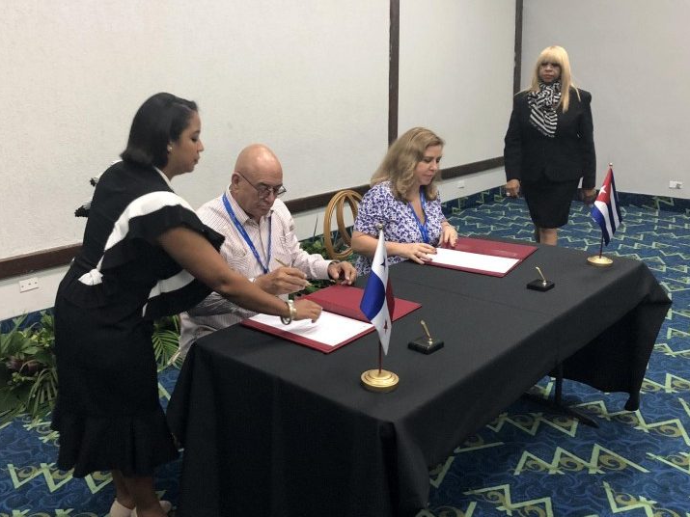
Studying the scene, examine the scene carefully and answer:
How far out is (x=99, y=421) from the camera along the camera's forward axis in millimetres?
1753

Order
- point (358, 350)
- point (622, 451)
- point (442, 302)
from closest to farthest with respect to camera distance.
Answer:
point (358, 350), point (442, 302), point (622, 451)

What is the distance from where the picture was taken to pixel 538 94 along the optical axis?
414 cm

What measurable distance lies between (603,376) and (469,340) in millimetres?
1360

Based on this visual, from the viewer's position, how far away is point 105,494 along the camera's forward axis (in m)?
2.28

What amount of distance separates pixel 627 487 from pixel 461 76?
218 inches

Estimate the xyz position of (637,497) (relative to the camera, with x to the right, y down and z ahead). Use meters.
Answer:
(1.04, 0.85, 2.21)

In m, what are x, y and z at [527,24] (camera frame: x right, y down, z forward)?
(2.30, -2.95, 7.81)

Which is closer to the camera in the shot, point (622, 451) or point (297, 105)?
point (622, 451)

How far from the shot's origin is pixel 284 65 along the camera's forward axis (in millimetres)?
4804

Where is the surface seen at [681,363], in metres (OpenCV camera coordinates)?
(1.77, 0.55, 3.25)

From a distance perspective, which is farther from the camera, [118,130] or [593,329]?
[118,130]

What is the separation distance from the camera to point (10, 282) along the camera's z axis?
3.45 meters

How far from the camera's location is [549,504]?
2.18m

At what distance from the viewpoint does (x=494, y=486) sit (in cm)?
228

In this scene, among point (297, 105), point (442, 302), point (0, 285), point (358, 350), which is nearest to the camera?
point (358, 350)

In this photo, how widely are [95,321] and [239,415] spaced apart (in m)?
0.47

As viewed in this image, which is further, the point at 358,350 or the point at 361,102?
the point at 361,102

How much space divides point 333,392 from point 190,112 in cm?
83

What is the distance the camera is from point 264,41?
4.62 m

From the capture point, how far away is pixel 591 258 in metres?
2.42

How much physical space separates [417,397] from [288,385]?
31 centimetres

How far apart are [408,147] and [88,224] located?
1457 mm
